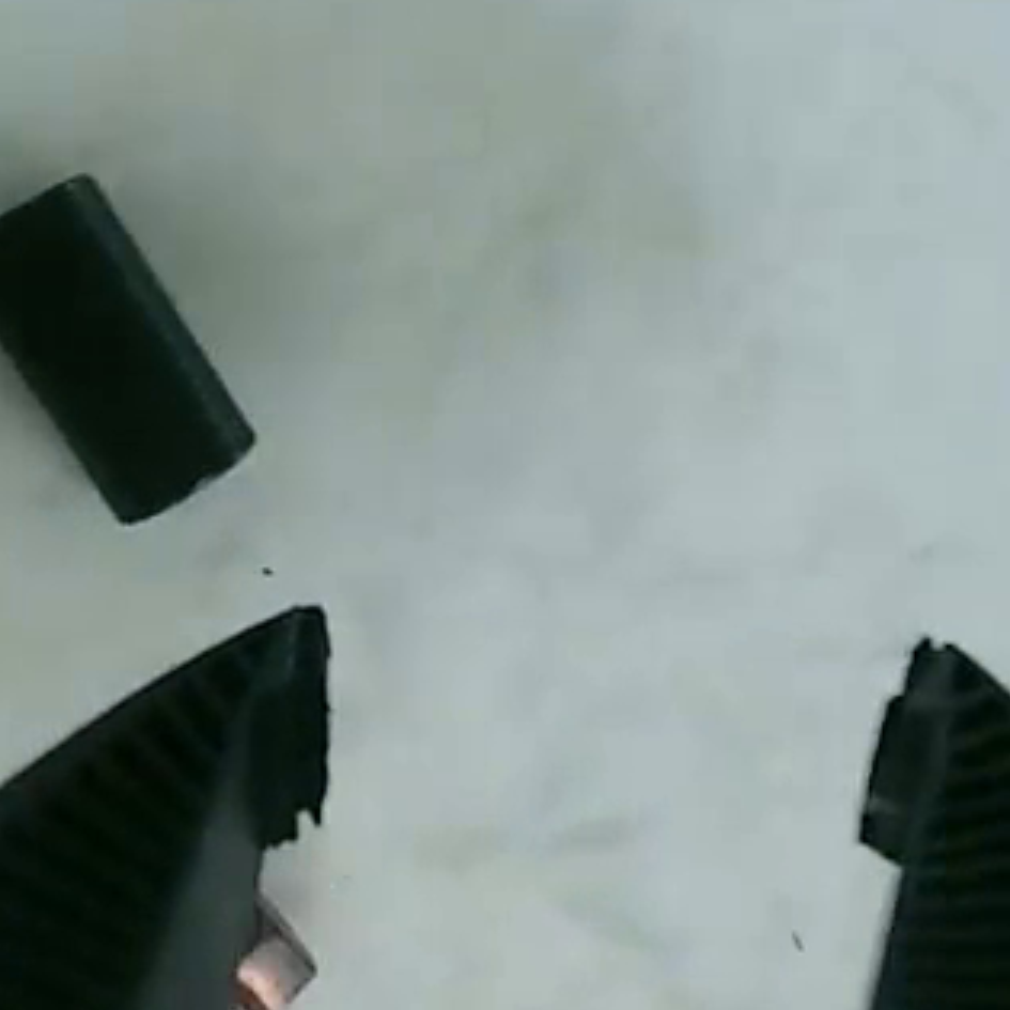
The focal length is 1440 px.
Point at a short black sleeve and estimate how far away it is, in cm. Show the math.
Pixel: (101, 354)
Opposite edges: (14, 211), (194, 491)
Span in pixels = sqrt((194 - 14)^2 + (491 - 211)^2) = 333 px
Actual span ≈ 3.5 cm
Depth = focal length * actual span / span in pixels = 1440 * 3.5 / 333 = 15.1 cm
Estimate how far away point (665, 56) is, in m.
0.19
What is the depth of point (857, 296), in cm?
20.0
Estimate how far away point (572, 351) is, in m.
0.18
